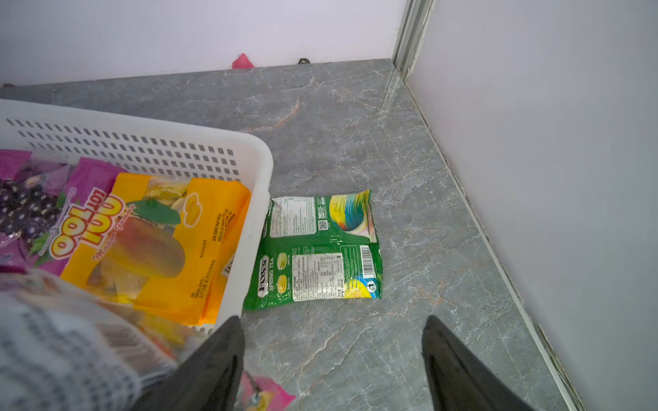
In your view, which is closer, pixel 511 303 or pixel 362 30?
pixel 511 303

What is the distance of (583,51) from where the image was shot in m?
0.24

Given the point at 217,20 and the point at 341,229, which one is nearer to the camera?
the point at 341,229

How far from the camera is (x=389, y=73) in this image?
18.89 inches

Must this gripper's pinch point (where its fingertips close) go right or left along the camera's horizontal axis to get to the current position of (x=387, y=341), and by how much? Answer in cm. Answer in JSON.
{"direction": "right", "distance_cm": 6.5}

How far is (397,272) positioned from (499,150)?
0.23 m

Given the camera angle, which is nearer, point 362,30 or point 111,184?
point 111,184

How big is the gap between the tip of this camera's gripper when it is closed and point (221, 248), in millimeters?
164

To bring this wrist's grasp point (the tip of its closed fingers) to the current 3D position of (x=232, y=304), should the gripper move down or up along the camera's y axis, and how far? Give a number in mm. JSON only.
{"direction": "down", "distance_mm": 20}

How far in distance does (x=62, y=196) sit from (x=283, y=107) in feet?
0.99

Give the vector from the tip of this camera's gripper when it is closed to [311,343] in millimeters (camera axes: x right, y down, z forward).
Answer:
(-21, 97, 160)

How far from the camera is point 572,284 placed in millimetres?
260

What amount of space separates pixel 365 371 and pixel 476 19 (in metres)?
0.49

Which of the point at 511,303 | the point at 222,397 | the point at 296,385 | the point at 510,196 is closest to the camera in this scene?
the point at 222,397

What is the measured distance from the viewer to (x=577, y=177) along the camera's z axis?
25.5 cm

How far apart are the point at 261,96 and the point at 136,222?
28.5cm

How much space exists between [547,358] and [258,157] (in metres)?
0.39

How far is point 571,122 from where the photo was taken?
10.19 inches

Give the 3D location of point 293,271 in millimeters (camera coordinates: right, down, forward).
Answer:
(-41, 75, 263)

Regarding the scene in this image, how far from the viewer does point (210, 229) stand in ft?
0.75

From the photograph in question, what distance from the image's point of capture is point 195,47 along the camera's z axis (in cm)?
41.2

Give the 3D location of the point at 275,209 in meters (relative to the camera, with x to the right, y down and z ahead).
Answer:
(-0.070, 0.010, 0.300)

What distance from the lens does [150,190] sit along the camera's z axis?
245 mm

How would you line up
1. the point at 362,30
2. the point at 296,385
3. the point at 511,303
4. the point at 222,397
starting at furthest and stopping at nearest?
the point at 362,30 > the point at 511,303 > the point at 296,385 > the point at 222,397

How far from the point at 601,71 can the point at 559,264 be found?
0.643 feet

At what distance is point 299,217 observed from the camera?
292 millimetres

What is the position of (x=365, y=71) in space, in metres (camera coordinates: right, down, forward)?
(0.073, -0.250, 0.477)
